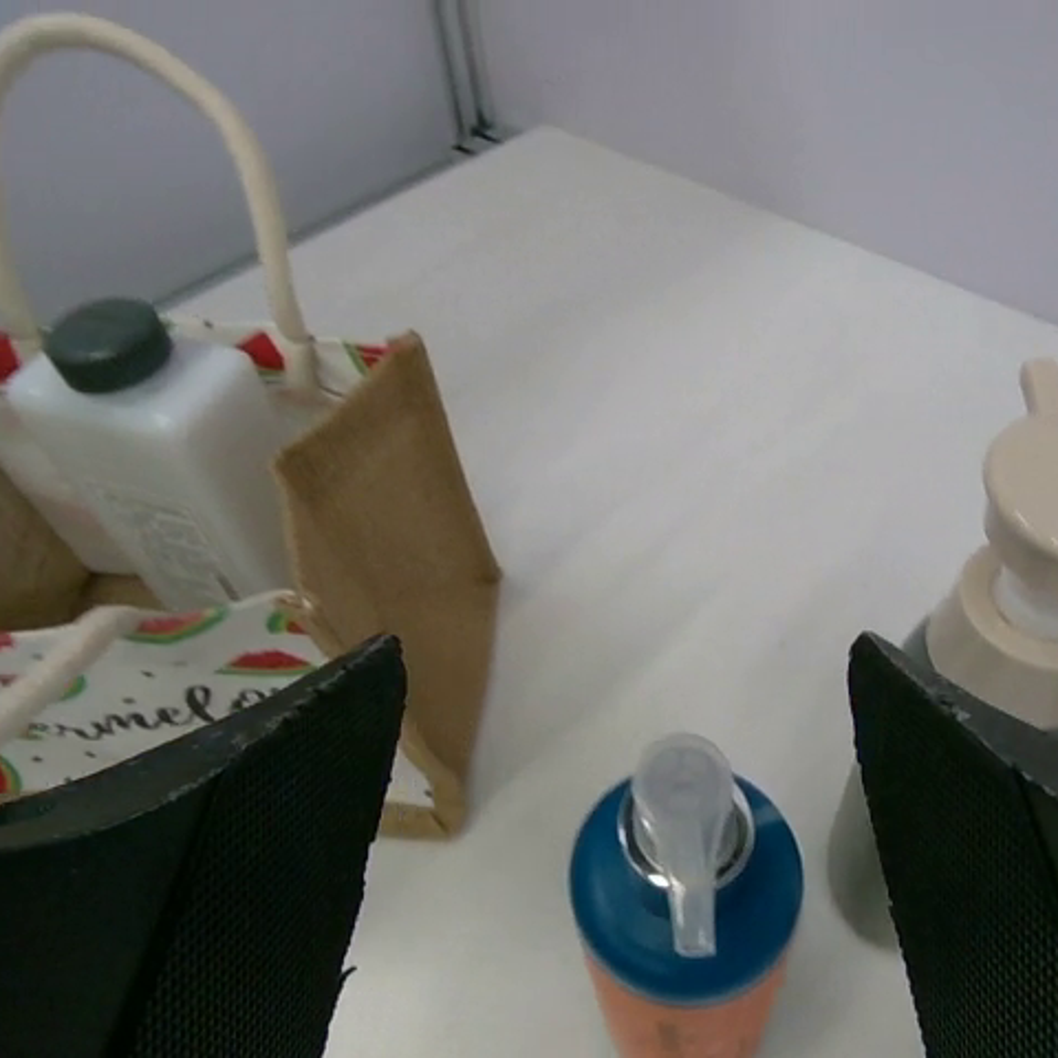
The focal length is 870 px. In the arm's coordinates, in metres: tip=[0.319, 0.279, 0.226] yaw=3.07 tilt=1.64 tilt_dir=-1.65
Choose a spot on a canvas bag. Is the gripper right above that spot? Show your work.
Canvas bag: at (389, 545)
Going straight down, the gripper lands at: (633, 803)
Error right in the picture ≈ -0.094 m
Error up in the picture ≈ 0.133 m
Picture right, in the arm's axes = (cos(yaw), sin(yaw)) = (cos(3.07), sin(3.07)) = (-0.997, 0.072)
Picture up, in the arm's axes = (-sin(yaw), cos(yaw)) = (-0.072, -0.997)
Move = error right · picture right + error up · picture up = -0.094 · (-0.997, 0.072) + 0.133 · (-0.072, -0.997) = (0.084, -0.139) m
Target = tip + move = (0.319, 0.279) + (0.084, -0.139) = (0.403, 0.140) m
Distance to move = √(0.084² + (-0.139)²) = 0.162 m
Lined up (within 0.02 m)? 0.162 ≥ 0.02, so no
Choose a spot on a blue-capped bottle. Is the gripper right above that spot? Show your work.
Blue-capped bottle: at (686, 860)
Going straight down, the gripper lands at: (633, 803)
Error right in the picture ≈ 0.010 m
Error up in the picture ≈ -0.020 m
Picture right, in the arm's axes = (cos(yaw), sin(yaw)) = (cos(3.07), sin(3.07)) = (-0.997, 0.072)
Picture up, in the arm's axes = (-sin(yaw), cos(yaw)) = (-0.072, -0.997)
Move = error right · picture right + error up · picture up = 0.010 · (-0.997, 0.072) + (-0.020) · (-0.072, -0.997) = (-0.009, 0.021) m
Target = tip + move = (0.319, 0.279) + (-0.009, 0.021) = (0.310, 0.300) m
Distance to move = √((-0.009)² + 0.021²) = 0.023 m
Lined up (within 0.02 m)? 0.023 ≥ 0.02, so no
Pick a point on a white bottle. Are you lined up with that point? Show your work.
White bottle: at (164, 428)
Going straight down, the gripper lands at: (633, 803)
Error right in the picture ≈ -0.155 m
Error up in the picture ≈ 0.133 m
Picture right, in the arm's axes = (cos(yaw), sin(yaw)) = (cos(3.07), sin(3.07)) = (-0.997, 0.072)
Picture up, in the arm's axes = (-sin(yaw), cos(yaw)) = (-0.072, -0.997)
Move = error right · picture right + error up · picture up = -0.155 · (-0.997, 0.072) + 0.133 · (-0.072, -0.997) = (0.145, -0.144) m
Target = tip + move = (0.319, 0.279) + (0.145, -0.144) = (0.464, 0.135) m
Distance to move = √(0.145² + (-0.144)²) = 0.204 m
Lined up (within 0.02 m)? 0.204 ≥ 0.02, so no
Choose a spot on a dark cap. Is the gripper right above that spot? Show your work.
Dark cap: at (109, 342)
Going straight down, the gripper lands at: (633, 803)
Error right in the picture ≈ -0.168 m
Error up in the picture ≈ 0.146 m
Picture right, in the arm's axes = (cos(yaw), sin(yaw)) = (cos(3.07), sin(3.07)) = (-0.997, 0.072)
Picture up, in the arm's axes = (-sin(yaw), cos(yaw)) = (-0.072, -0.997)
Move = error right · picture right + error up · picture up = -0.168 · (-0.997, 0.072) + 0.146 · (-0.072, -0.997) = (0.157, -0.158) m
Target = tip + move = (0.319, 0.279) + (0.157, -0.158) = (0.476, 0.121) m
Distance to move = √(0.157² + (-0.158)²) = 0.223 m
Lined up (within 0.02 m)? 0.223 ≥ 0.02, so no
